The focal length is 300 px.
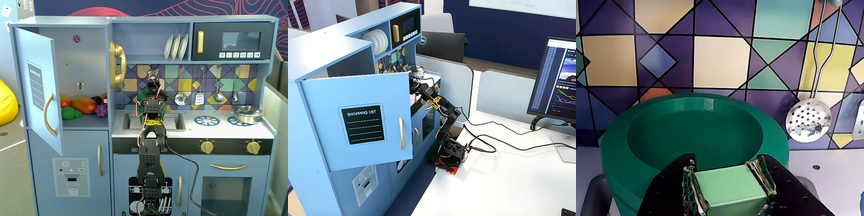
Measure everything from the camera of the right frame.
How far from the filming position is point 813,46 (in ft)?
0.99

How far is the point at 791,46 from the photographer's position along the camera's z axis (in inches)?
11.87

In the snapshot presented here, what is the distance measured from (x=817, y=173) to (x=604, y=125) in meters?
0.25

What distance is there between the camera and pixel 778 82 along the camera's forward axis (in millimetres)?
321

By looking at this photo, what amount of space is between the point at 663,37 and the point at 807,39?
0.15m

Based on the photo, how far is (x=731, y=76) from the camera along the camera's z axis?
313 mm

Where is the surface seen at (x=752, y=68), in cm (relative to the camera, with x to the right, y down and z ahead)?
(2.3, -4.0, 31.0)

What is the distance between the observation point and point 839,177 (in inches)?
13.06

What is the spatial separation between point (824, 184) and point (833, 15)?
181 millimetres

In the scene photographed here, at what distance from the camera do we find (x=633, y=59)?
29.7 cm

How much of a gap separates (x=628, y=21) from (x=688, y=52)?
0.07 metres

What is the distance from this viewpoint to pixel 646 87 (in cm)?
31.3

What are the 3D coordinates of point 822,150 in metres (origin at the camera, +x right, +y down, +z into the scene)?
(0.120, 0.057, 0.379)

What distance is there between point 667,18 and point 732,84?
0.10m

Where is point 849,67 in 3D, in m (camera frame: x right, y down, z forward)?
(0.132, -0.044, 0.320)

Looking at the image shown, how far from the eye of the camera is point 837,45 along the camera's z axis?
0.30 m

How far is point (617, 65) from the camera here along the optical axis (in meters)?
0.30

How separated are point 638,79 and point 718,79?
0.278 feet
